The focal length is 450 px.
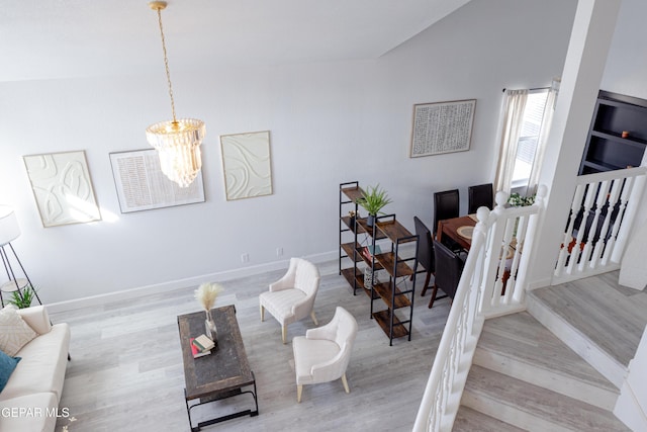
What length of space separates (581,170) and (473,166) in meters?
1.48

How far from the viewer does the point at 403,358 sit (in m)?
4.86

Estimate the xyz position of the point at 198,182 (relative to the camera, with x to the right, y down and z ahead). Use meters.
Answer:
(-1.55, -0.41, 5.59)

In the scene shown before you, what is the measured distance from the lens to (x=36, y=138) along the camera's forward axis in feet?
16.0

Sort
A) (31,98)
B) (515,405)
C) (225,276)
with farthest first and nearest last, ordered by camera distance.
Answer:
1. (225,276)
2. (31,98)
3. (515,405)

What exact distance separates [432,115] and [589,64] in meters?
3.28

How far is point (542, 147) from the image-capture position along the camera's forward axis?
7020mm

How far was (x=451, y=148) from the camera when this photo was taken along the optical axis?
6609 mm

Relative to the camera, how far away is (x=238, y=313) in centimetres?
559

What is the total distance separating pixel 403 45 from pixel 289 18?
2379 mm

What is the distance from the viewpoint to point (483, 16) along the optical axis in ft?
19.4

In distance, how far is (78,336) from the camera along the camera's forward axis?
527cm

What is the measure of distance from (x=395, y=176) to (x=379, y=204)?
159 cm

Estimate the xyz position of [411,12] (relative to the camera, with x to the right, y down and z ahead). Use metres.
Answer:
(0.82, -1.89, 4.19)

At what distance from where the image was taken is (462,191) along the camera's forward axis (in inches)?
277

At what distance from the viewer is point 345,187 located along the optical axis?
239 inches

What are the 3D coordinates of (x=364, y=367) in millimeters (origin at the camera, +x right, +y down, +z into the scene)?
(432, 1600, 4758)

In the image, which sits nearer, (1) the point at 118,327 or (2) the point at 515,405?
(2) the point at 515,405

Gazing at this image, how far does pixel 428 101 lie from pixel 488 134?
121 cm

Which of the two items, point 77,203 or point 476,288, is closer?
point 476,288

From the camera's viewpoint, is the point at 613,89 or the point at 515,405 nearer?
the point at 515,405

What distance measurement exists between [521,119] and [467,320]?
4487mm

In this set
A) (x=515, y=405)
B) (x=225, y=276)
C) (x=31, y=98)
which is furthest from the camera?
(x=225, y=276)
